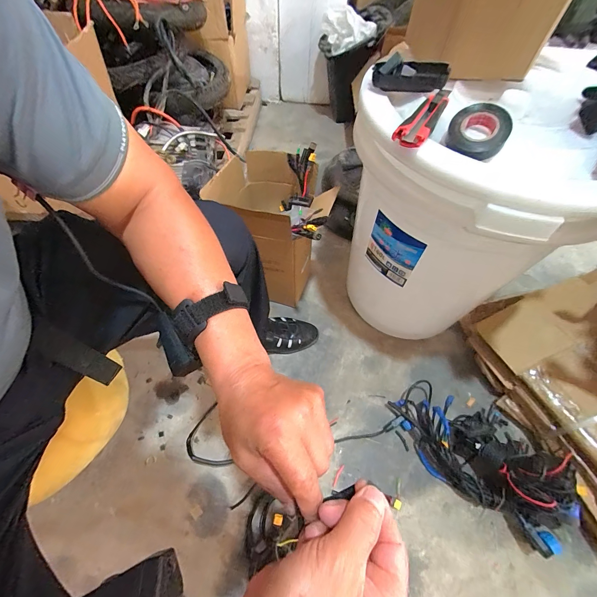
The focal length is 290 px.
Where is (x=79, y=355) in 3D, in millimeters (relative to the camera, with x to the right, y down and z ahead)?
(-270, 70, 357)

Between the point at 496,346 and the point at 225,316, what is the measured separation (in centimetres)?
71.4

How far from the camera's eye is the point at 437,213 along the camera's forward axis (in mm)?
418

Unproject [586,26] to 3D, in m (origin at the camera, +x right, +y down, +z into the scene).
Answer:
(1.355, -1.277, 1.360)

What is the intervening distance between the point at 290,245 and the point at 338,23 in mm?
1100

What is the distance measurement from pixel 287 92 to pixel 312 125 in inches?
9.26

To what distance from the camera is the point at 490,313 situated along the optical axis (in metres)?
0.76

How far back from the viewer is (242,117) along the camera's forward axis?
122.9 centimetres

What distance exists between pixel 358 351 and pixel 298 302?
225mm

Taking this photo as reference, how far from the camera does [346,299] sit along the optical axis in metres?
0.88

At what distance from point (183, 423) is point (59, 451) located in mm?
283

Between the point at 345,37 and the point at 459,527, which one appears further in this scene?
the point at 345,37

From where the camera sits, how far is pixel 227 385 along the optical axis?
0.25 meters

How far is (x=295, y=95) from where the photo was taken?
145.2 centimetres

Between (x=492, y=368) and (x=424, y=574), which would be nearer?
(x=424, y=574)

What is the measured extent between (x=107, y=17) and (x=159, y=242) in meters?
0.91

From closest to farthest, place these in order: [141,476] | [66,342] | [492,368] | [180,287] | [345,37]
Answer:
[180,287] → [66,342] → [141,476] → [492,368] → [345,37]

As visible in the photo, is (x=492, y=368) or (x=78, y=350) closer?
(x=78, y=350)

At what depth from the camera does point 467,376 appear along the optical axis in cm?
75.9

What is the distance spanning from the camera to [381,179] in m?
0.45

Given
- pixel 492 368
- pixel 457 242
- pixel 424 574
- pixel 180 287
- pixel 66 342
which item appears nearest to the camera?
pixel 180 287

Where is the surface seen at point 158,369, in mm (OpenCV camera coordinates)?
(-371, 188, 768)

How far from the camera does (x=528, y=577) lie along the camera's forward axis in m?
0.56
